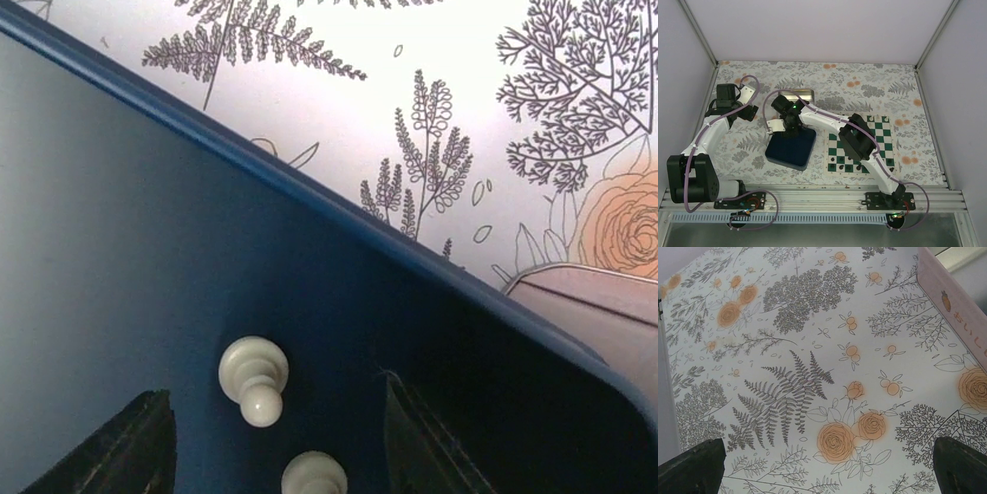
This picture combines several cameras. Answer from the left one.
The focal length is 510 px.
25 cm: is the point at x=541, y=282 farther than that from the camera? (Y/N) N
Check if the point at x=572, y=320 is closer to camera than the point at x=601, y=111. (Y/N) Y
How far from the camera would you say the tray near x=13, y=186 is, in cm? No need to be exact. 10
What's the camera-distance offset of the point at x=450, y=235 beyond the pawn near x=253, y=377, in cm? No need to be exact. 2
